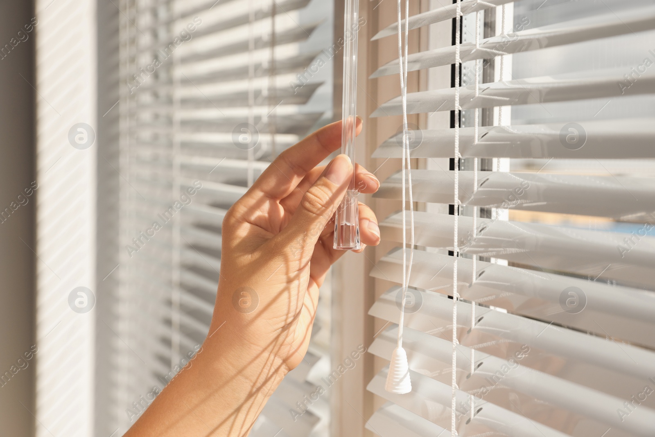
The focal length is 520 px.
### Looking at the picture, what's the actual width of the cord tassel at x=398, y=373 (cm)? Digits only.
1.5

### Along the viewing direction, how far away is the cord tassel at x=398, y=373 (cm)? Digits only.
36.3

